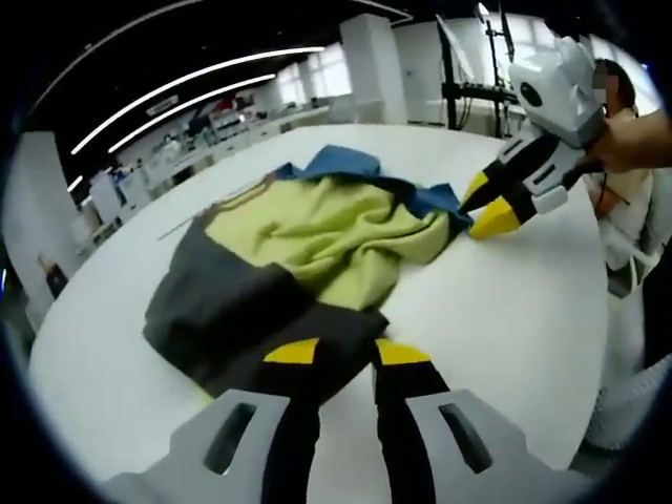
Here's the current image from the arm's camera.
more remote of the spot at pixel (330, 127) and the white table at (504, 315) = The spot at pixel (330, 127).
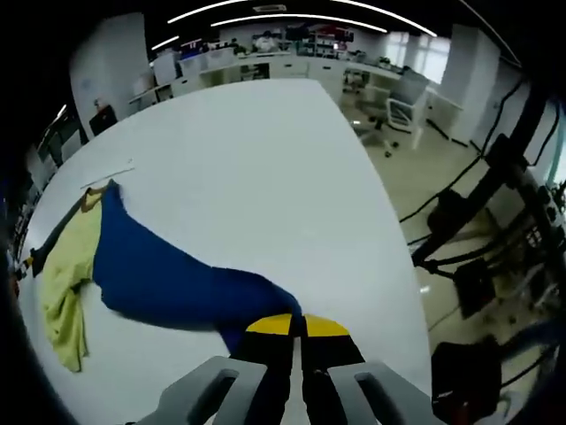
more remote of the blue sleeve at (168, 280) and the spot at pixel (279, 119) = The spot at pixel (279, 119).
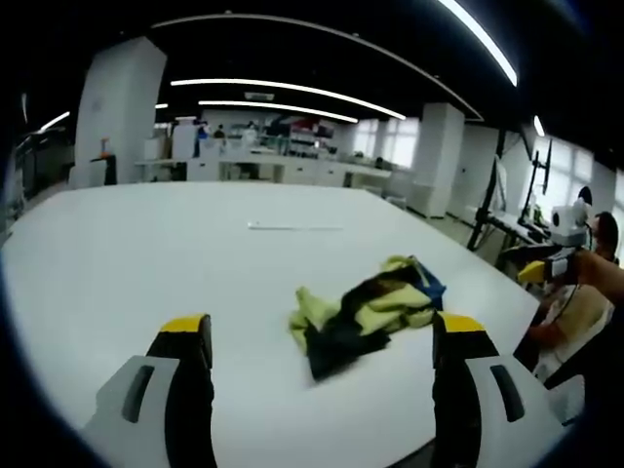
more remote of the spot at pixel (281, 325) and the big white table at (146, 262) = The big white table at (146, 262).
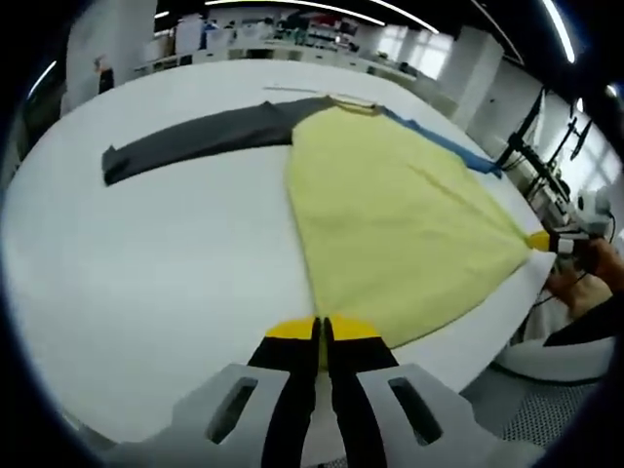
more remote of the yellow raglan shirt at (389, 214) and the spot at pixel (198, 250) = The yellow raglan shirt at (389, 214).
